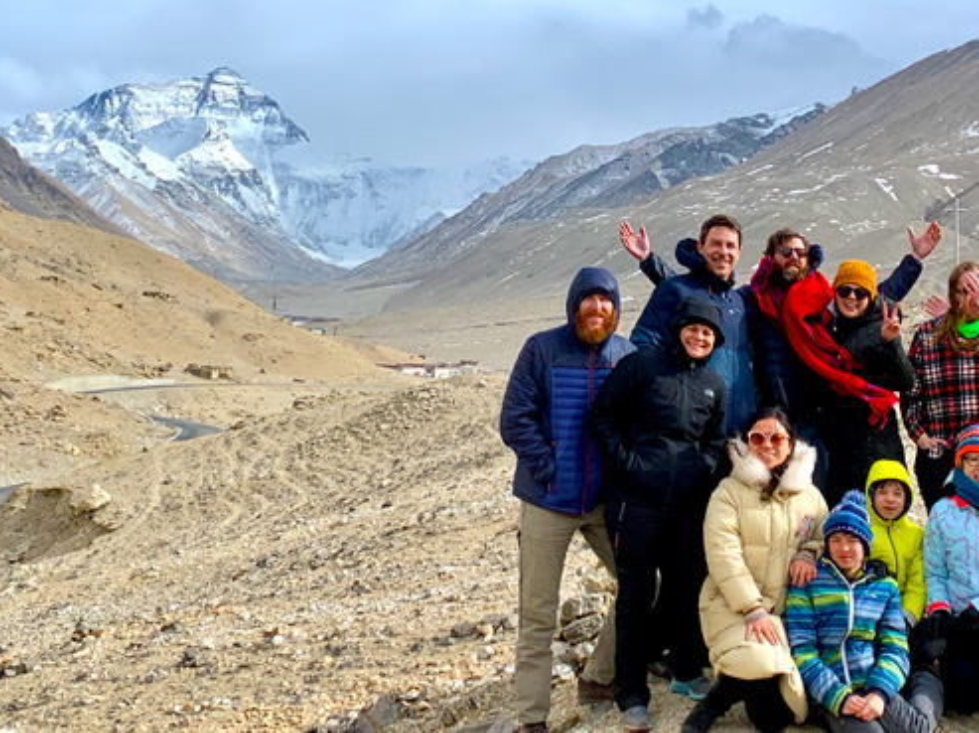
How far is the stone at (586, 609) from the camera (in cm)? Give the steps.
Endpoints: (559, 612), (607, 599)
Physical size ≈ 32.2 cm
Size in pixels = √((607 − 559)² + (612 − 599)²) = 50 px
Focal length ≈ 1090 px
Distance from the camera = focal length × physical size ÷ size in pixels = 1090 × 32.2 ÷ 50 = 702.0 cm
